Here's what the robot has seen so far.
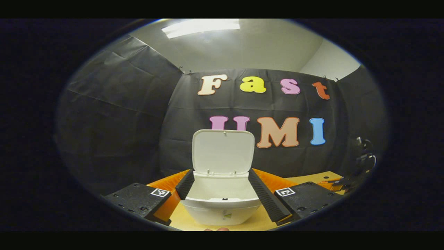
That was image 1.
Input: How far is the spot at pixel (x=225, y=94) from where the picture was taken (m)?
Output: Approximately 0.997 m
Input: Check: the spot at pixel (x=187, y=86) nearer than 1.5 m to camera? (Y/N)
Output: Y
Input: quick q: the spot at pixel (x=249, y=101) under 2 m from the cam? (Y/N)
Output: Y
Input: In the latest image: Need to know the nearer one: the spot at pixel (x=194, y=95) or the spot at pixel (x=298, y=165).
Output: The spot at pixel (x=298, y=165)
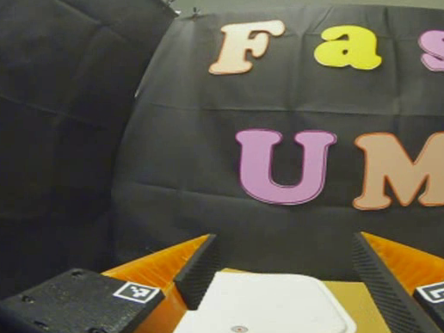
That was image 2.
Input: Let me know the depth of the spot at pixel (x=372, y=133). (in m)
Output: Approximately 0.754 m
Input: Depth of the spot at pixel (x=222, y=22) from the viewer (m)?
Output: Approximately 1.061 m
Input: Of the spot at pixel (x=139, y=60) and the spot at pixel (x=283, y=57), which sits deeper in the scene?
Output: The spot at pixel (x=139, y=60)
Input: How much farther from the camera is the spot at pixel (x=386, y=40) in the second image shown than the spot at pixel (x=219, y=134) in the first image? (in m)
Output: 0.404 m
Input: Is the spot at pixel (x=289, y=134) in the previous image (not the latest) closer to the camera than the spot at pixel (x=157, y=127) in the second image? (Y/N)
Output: Y
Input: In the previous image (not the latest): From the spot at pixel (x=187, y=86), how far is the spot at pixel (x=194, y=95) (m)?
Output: Approximately 0.180 m
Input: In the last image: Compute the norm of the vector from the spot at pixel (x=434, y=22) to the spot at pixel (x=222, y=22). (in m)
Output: Approximately 0.924 m
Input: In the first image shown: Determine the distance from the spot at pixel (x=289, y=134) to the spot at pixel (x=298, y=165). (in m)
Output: Approximately 0.343 m
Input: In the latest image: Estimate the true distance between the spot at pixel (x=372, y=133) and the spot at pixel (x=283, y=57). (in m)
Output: Approximately 0.460 m
